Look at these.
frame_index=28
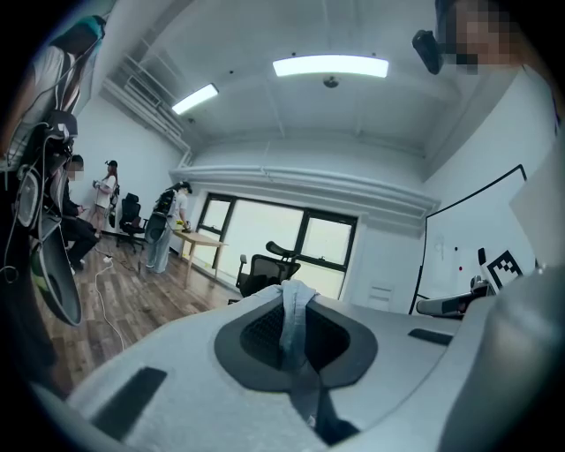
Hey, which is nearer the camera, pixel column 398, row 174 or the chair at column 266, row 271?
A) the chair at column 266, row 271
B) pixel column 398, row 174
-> A) the chair at column 266, row 271
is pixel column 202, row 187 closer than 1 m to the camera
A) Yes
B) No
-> B) No
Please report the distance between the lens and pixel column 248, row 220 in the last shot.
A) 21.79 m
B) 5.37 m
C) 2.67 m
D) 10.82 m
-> C) 2.67 m
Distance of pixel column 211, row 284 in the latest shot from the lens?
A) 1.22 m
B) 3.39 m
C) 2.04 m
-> C) 2.04 m
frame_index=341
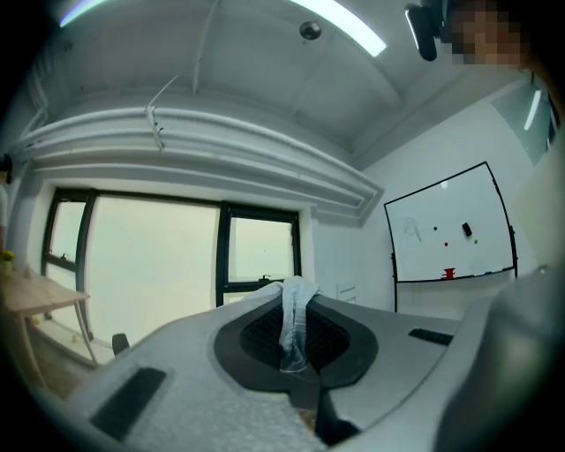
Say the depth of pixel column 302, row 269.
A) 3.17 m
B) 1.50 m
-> B) 1.50 m
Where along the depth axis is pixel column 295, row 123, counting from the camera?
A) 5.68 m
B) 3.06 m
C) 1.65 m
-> C) 1.65 m
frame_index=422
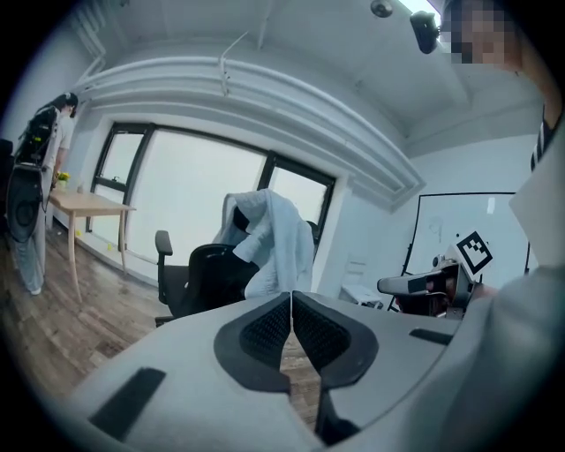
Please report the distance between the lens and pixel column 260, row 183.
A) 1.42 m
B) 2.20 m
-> A) 1.42 m
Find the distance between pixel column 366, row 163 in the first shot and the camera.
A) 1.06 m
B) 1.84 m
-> B) 1.84 m
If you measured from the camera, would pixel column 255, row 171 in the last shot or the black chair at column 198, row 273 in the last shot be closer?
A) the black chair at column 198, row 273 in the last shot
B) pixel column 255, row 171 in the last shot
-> A) the black chair at column 198, row 273 in the last shot
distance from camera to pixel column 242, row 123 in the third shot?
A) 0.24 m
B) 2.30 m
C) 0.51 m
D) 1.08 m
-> D) 1.08 m
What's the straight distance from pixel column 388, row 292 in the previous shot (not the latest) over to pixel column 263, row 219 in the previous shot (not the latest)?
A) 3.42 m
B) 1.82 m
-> B) 1.82 m
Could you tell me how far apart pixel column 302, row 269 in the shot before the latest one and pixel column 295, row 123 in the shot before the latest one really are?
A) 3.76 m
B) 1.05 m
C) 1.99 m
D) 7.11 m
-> C) 1.99 m
